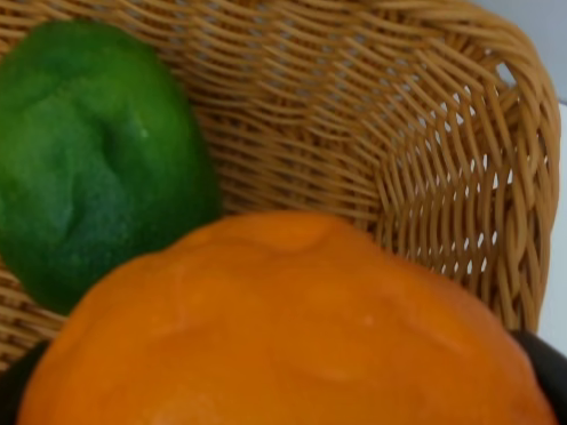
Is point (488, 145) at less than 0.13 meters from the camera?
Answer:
no
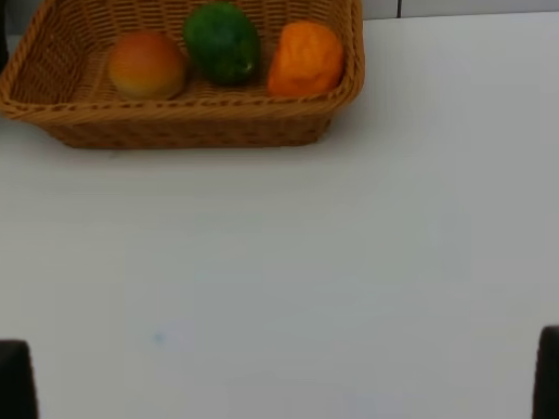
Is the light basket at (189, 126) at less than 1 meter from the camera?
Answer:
yes
